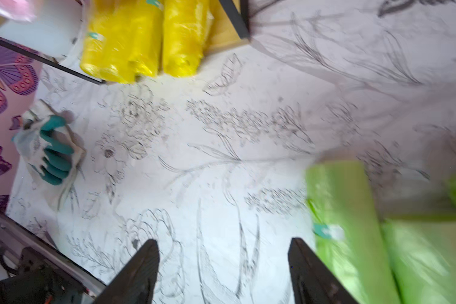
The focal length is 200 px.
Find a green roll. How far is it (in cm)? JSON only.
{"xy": [352, 253], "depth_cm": 15.9}
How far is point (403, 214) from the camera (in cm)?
18.4
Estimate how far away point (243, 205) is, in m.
0.246
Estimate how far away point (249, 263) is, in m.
0.233
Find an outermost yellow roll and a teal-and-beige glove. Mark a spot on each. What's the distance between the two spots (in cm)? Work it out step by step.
Outermost yellow roll: at (186, 23), depth ≈ 25.7 cm
Teal-and-beige glove: at (45, 153), depth ≈ 39.0 cm
Offset in the image plane ≈ 33.7 cm
Depth offset = 39.0 - 25.7 = 13.3 cm
Straight-line distance = √(offset in the image plane² + depth offset²) = √(33.7² + 13.3²) = 36.2 cm
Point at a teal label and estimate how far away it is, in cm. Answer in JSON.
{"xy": [152, 1], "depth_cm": 30.1}
